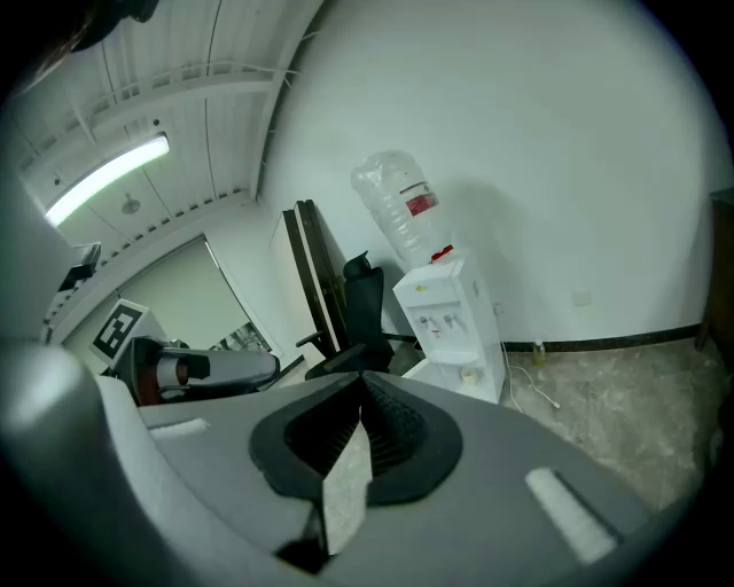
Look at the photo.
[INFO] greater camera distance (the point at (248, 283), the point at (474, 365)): The point at (248, 283)
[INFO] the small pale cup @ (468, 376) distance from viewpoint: 0.82 m
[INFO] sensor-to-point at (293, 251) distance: 1.49 m
